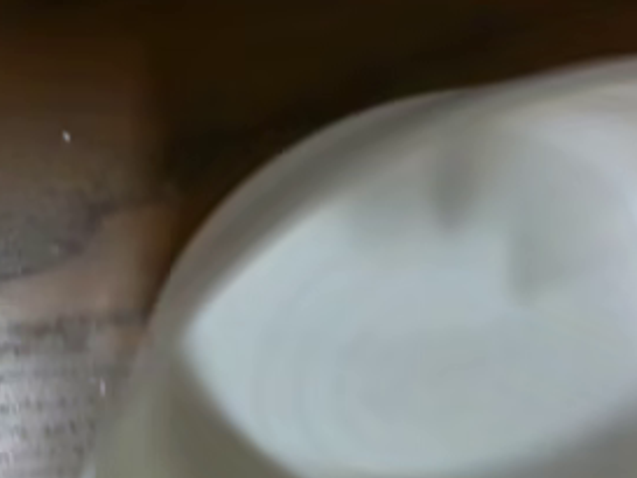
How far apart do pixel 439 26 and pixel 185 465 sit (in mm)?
82

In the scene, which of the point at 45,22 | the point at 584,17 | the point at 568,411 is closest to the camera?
the point at 45,22

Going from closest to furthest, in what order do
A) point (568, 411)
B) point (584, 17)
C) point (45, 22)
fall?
1. point (45, 22)
2. point (584, 17)
3. point (568, 411)

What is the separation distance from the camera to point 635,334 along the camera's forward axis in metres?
0.142

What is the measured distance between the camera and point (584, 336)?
14.1 cm

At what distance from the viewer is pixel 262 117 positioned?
0.114 metres

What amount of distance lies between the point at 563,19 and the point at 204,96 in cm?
5.4

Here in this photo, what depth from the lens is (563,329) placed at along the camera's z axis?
0.461ft

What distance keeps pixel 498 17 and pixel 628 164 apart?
3.1cm

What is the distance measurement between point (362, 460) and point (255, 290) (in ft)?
0.137

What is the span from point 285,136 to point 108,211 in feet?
0.096

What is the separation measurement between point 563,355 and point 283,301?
0.170 feet

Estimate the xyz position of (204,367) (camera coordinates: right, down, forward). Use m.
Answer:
(-0.019, 0.022, 0.125)

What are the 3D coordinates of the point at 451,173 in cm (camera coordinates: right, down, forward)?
(2.0, -1.0, 12.5)

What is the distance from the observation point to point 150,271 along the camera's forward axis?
0.388ft

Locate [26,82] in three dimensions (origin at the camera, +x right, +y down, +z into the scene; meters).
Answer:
(-0.041, -0.022, 0.103)

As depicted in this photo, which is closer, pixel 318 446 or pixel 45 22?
pixel 45 22

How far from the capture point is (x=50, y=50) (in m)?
0.102

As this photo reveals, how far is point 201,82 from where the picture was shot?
110 millimetres

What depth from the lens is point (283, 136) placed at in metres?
0.116

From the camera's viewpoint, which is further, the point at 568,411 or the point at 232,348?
the point at 568,411

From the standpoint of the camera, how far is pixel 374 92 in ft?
0.386
